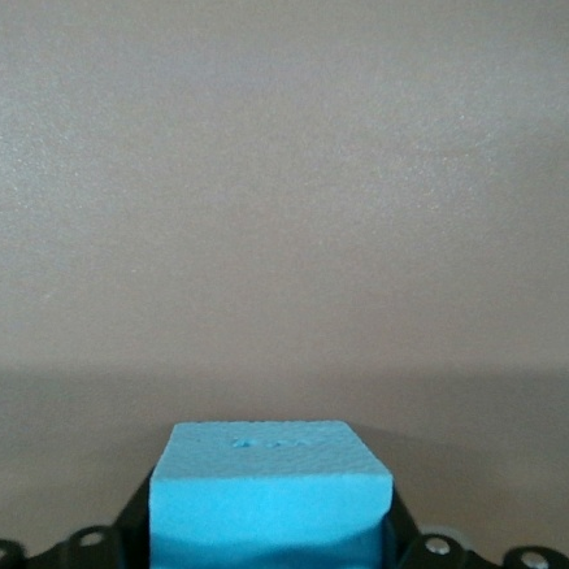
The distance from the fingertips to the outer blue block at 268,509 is 5.0 centimeters.
